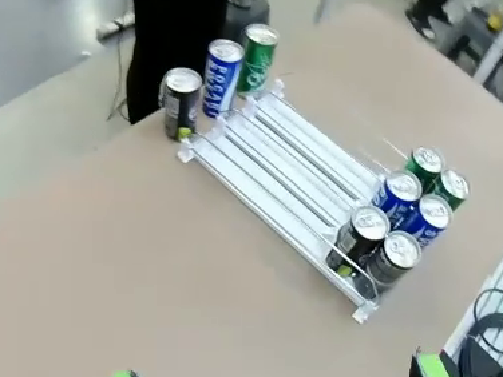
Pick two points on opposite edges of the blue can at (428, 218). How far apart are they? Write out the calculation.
Actual size ≈ 4.5 cm
Edges: (416, 208), (442, 230)
Size in the image = sqrt((442 - 416)^2 + (230 - 208)^2) = 34 px
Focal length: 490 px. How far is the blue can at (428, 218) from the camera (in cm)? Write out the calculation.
Depth = focal length * actual size / size in the image = 490 * 4.5 / 34 = 64.9 cm
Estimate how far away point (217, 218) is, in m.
0.712
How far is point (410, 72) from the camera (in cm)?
98.6
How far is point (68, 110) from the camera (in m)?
1.899
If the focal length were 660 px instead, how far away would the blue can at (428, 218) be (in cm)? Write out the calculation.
Depth = focal length * actual size / size in the image = 660 * 4.5 / 34 = 87.4 cm
